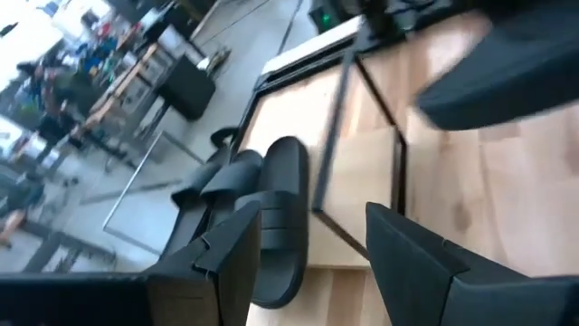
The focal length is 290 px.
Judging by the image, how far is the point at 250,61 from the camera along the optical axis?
3823 mm

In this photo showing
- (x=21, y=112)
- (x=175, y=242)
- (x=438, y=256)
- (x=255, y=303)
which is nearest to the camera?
(x=438, y=256)

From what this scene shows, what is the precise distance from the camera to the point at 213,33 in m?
5.495

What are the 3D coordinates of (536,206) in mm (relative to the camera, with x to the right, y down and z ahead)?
(254, 42, 300)

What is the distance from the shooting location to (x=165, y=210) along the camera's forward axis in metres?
2.747

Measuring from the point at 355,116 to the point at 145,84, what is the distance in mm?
3949

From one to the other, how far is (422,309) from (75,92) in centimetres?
436.7

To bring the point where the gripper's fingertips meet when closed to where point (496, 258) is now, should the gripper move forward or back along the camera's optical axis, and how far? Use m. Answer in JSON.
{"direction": "forward", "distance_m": 0.186}

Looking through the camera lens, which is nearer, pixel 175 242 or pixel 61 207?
pixel 175 242

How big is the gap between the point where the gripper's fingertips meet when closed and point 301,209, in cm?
28.7

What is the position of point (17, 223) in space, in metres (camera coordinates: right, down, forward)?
(-2.137, 0.451, 2.266)

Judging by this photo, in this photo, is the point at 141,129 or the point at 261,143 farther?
the point at 141,129

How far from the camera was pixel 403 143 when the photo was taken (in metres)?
0.426

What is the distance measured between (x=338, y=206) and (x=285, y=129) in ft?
1.050

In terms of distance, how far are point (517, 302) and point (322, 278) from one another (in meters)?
0.377

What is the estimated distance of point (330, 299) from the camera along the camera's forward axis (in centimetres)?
37.3

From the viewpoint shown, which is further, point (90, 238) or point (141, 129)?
point (141, 129)

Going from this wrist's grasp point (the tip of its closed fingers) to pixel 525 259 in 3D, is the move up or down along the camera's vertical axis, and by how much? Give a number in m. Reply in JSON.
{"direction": "down", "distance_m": 0.072}

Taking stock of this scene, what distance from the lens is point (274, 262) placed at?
37.5 centimetres

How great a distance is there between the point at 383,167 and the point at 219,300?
355 mm

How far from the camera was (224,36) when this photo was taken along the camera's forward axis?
5.175 metres

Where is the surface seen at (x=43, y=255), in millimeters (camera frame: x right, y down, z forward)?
(-2012, 734, 2357)

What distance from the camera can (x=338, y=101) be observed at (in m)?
0.290

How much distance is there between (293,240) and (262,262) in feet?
0.194

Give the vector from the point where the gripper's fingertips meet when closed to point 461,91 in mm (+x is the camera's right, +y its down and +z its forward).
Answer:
(60, -50, 10)

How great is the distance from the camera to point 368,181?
389mm

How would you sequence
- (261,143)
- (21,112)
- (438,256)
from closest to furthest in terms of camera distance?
1. (438,256)
2. (261,143)
3. (21,112)
